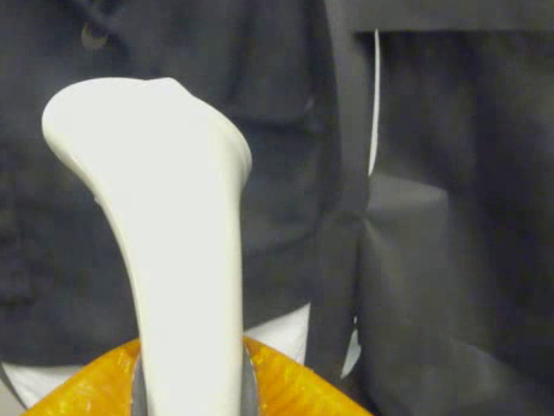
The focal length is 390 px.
(1) Could you estimate how far the spot at (279, 57) is from the camera?
(A) 18.0 cm
(B) 32.0 cm
(C) 10.1 cm
Solution: (B) 32.0 cm
(2) Could you estimate how far the spot at (182, 46) is from the camera?
(A) 121.1 cm
(B) 252.7 cm
(C) 58.1 cm
(D) 27.8 cm
Solution: (D) 27.8 cm
(3) Could you estimate how far the spot at (468, 147) is from the camera?
(A) 74.2 cm
(B) 41.6 cm
Solution: (A) 74.2 cm
(4) Could you estimate how far the spot at (474, 297) is from the camera?
(A) 151.9 cm
(B) 81.6 cm
(C) 283.1 cm
(D) 43.8 cm
Solution: (B) 81.6 cm
